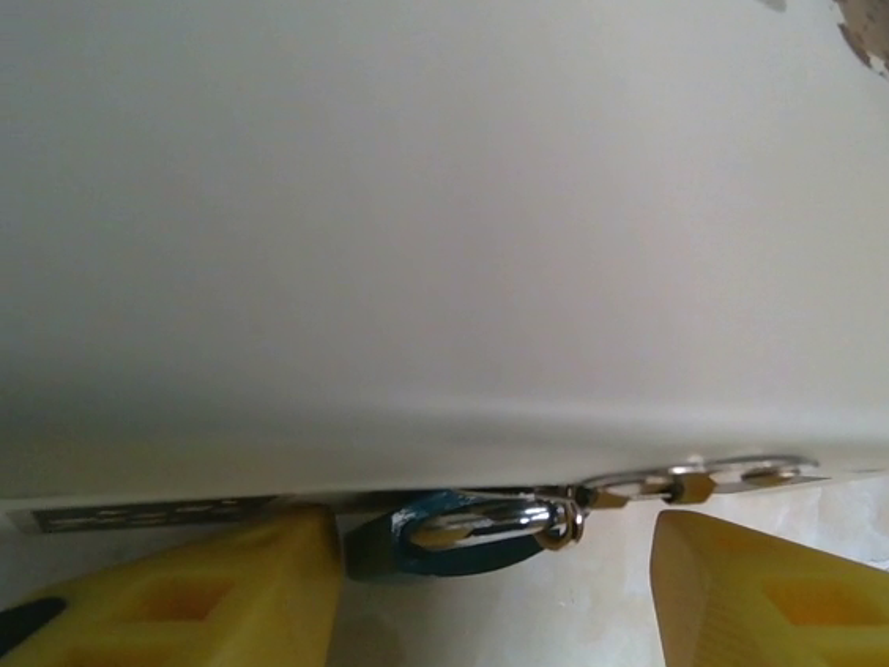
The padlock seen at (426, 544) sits 12 mm from the gripper's fingertips.
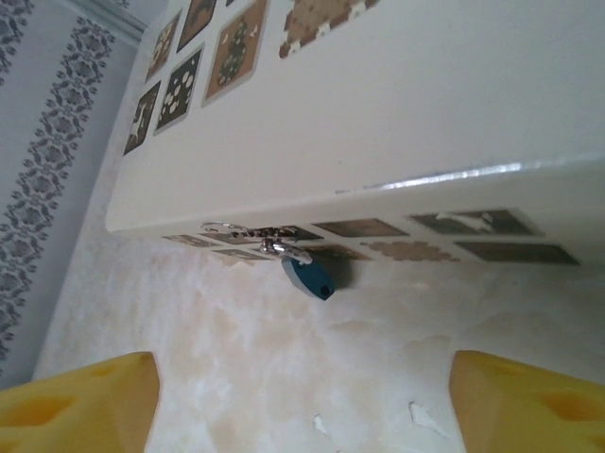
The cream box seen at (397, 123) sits 63 mm from the gripper's fingertips.
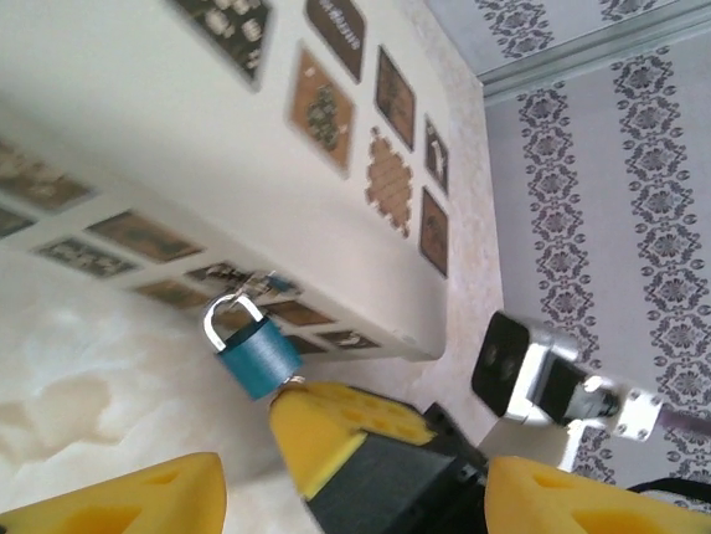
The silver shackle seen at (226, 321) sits 142 mm from the gripper's fingertips.
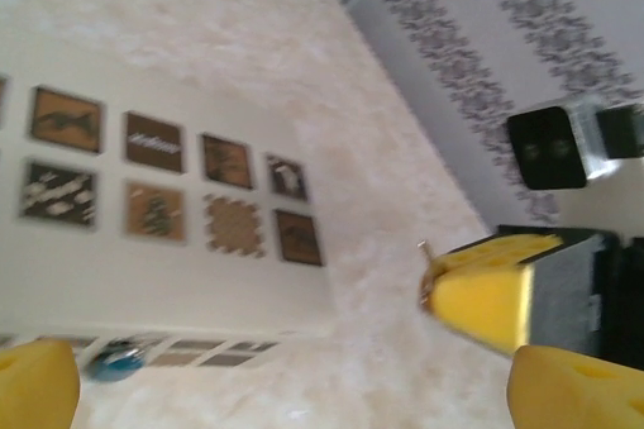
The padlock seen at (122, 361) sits 209 mm from the gripper's fingertips.
